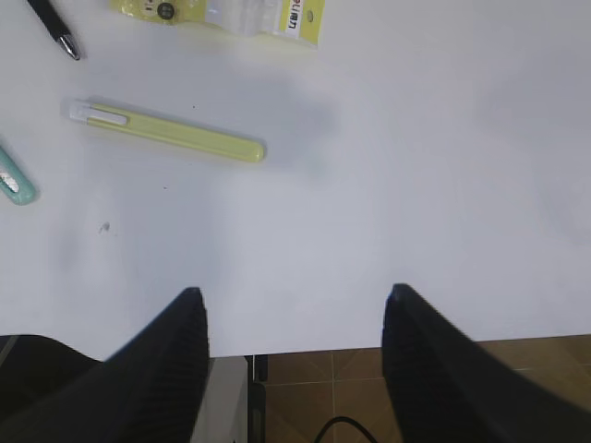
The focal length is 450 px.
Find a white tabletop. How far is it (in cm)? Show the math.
Location: (443, 166)
Endpoints: (295, 44), (295, 351)
Size in pixels = 351 - 44 = 307 px
Real size ≈ 21.7 cm
Depth = focal length · real size / size in pixels = 450 · 21.7 / 307 = 31.8 cm
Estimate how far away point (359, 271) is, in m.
0.328
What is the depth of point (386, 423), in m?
1.161
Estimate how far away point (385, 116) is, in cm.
32.1
